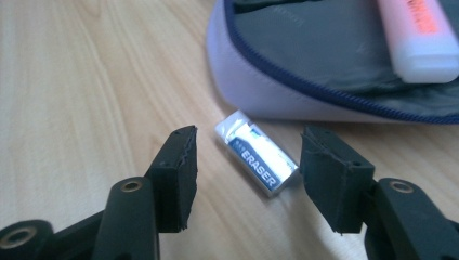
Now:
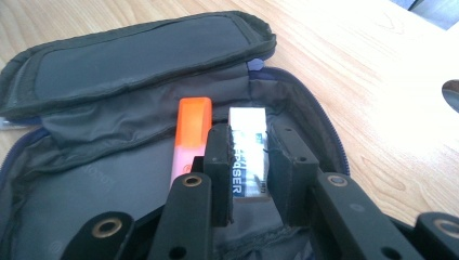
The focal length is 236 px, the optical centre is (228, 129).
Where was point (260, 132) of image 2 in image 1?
moved
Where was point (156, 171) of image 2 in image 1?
[346, 15]
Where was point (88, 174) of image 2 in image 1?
[278, 13]
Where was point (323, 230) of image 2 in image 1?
on the gripper
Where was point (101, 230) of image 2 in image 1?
on the gripper
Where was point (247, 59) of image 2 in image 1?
out of view
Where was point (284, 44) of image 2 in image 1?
out of view
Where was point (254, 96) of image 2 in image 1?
out of view
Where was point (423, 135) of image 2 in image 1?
out of view
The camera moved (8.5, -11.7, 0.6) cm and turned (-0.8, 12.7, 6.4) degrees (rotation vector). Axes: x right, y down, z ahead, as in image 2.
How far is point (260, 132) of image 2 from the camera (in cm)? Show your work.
In image 1: it moved, so can't triangulate
Estimated depth ~ 10.5 cm
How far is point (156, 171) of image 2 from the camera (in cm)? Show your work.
In image 1: (346, 15)
Lens distortion: small
Corrected for the turn = (346, 15) rotated by (0.8, -12.7, -6.4) degrees = (275, 11)
Disparity in y = 11 - 171 = -160 px
Pixels from centre = 11 - 129 = -118 px
Depth = (focal length * move down - pixels from centre * move ahead) / disparity = (236 * (-11.7) - (-118) * 0.6) / (-160) = (-2761.2 - (-70.8)) / (-160) = -2690.4 / (-160) = 16.8 cm
